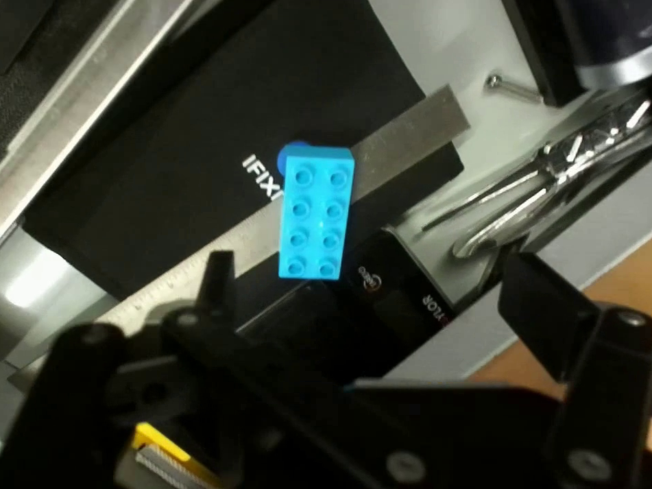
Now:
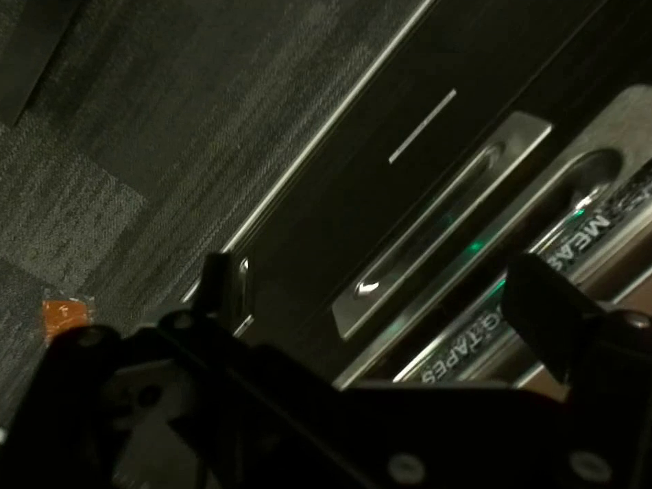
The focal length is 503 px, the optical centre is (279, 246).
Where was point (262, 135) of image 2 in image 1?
hidden
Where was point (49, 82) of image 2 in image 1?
[42, 38]
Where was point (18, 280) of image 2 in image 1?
out of view
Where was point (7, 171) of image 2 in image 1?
out of view
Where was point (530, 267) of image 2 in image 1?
on the gripper
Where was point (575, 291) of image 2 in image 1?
on the gripper
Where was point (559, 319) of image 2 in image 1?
on the gripper
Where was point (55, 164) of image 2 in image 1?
hidden
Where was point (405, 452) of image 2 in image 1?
on the gripper
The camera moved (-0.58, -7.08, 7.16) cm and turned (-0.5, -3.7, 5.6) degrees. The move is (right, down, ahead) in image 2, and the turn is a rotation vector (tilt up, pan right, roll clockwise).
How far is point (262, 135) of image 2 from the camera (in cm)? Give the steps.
Match in image 1: hidden, so can't triangulate
Estimated depth: about 110.8 cm
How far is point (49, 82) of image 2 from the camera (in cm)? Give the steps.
Match in image 1: (42, 38)
Lens distortion: small
Corrected for the turn = (42, 38) rotated by (0.5, 3.7, -5.6) degrees = (61, 61)
Parallax in y = 61 - 82 = -21 px
Pixels from centre = 61 - 246 = -185 px
Depth = (focal length * move down - pixels from centre * move ahead) / parallax = (503 * (-7.08) - (-185) * 7.16) / (-21) = (-3561.24 - (-1324.6)) / (-21) = -2236.64 / (-21) = 106.5 cm
